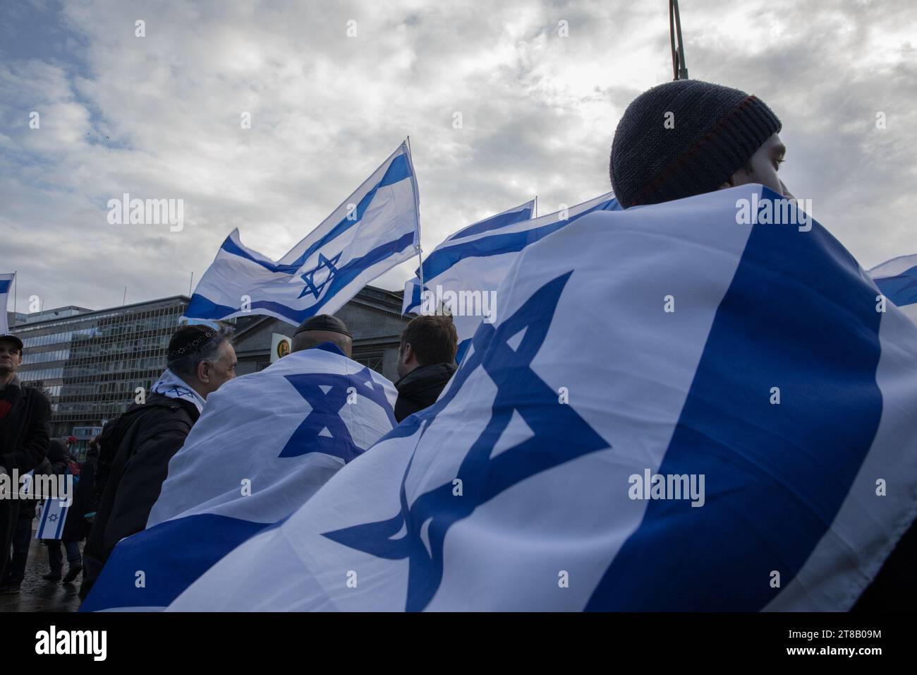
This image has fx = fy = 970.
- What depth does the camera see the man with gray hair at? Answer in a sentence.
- From the lens, the man with gray hair is about 2.83 m away.
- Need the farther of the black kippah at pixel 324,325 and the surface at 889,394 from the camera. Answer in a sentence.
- Of the black kippah at pixel 324,325 and the surface at 889,394, the camera is farther from the black kippah at pixel 324,325.
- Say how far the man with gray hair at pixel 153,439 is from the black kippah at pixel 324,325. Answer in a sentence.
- Measured in 3D, the distance from the man with gray hair at pixel 153,439 to the black kippah at pixel 324,325 is 0.60 m.
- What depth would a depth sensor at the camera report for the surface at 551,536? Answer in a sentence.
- The surface at 551,536 has a depth from the camera of 1.27 m.
